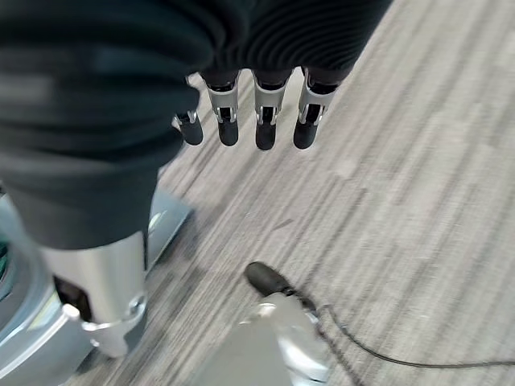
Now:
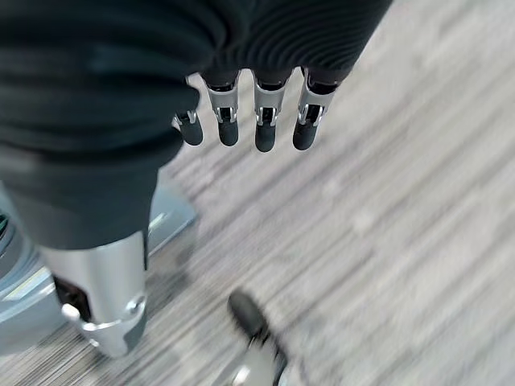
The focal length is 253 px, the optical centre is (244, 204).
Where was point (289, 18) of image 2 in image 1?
on the gripper
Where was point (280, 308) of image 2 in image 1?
[294, 268]
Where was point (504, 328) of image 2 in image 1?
[500, 223]
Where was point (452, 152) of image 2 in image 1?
[406, 83]
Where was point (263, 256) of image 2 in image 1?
[265, 227]
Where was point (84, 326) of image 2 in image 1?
on the gripper
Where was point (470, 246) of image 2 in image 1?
[446, 161]
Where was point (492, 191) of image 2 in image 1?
[451, 107]
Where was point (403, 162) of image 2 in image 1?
[365, 105]
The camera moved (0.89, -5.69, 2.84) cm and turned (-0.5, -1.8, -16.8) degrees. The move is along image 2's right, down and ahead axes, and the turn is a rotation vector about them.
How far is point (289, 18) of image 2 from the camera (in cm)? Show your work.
In image 1: it moves with the camera, so can't triangulate
Depth: about 6.3 cm
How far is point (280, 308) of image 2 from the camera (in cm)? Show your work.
In image 1: (294, 268)
Lens distortion: small
Corrected for the turn = (294, 268) rotated by (0.5, 1.8, 16.8) degrees = (282, 279)
Disparity in y = 279 - 308 = -29 px
Pixels from centre = 279 - 204 = 75 px
Depth = (focal length * move down - pixels from centre * move ahead) / disparity = (253 * (-5.69) - 75 * 2.84) / (-29) = (-1439.57 - 213) / (-29) = -1652.57 / (-29) = 57.0 cm
